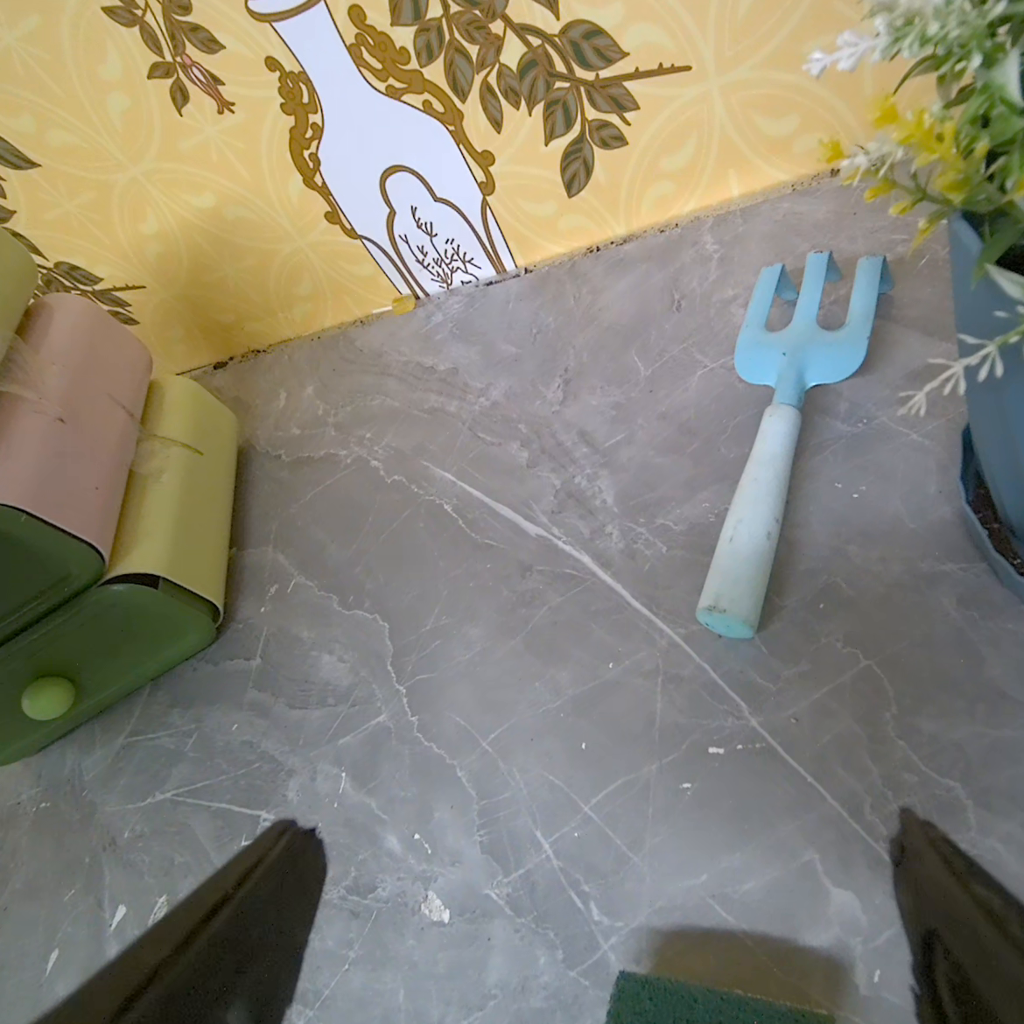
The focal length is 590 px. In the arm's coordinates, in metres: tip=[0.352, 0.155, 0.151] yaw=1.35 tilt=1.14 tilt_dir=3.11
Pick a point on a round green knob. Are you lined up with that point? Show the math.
Round green knob: pixel (48, 698)
Where the gripper would land, going straight down: (756, 926)
Gap right in the image ≈ -0.399 m
Gap up in the image ≈ 0.113 m
Image right, in the arm's axes = (cos(yaw), sin(yaw)) = (cos(1.35), sin(1.35)) = (0.219, 0.976)
Image up, in the arm's axes = (-sin(yaw), cos(yaw)) = (-0.976, 0.219)
Move = gap right × image right + gap up × image up = -0.399 × (0.219, 0.976) + 0.113 × (-0.976, 0.219) = (-0.198, -0.365) m
Goal = tip + move = (0.352, 0.155) + (-0.198, -0.365) = (0.154, -0.210) m
Length of the move = √((-0.198)² + (-0.365)²) = 0.415 m
Lined up (within 0.02 m)? 0.415 ≥ 0.02, so no
